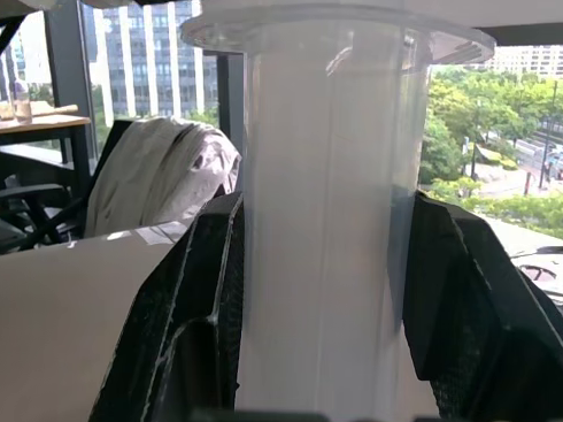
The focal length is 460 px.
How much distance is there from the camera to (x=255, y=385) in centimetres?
9.3

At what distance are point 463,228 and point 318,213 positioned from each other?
0.079ft

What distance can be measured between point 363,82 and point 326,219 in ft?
0.080

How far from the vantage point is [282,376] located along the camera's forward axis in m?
0.092

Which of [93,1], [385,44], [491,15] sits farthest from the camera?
[491,15]

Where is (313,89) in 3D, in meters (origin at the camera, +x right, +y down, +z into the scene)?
(0.005, -0.021, 0.077)

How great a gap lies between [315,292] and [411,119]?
0.036 meters

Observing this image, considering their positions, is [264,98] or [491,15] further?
[491,15]

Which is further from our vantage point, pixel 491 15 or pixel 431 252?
pixel 491 15

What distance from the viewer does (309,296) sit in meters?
0.085

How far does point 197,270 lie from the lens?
6.7 cm

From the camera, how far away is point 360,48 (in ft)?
0.244

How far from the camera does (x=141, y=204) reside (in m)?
1.103

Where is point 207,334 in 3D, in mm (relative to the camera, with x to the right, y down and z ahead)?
(-10, 16, 61)

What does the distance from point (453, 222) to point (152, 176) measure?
3.565 feet

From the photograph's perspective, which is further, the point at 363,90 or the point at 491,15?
the point at 491,15

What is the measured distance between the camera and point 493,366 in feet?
0.207

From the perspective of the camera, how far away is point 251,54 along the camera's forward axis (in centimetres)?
8.2

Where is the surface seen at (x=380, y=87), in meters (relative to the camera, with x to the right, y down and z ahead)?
(0.017, -0.021, 0.076)

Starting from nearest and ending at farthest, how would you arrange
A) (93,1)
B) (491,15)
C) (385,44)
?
(385,44) < (93,1) < (491,15)

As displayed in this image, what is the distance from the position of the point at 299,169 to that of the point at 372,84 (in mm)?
19

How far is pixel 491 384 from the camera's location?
6.4 centimetres
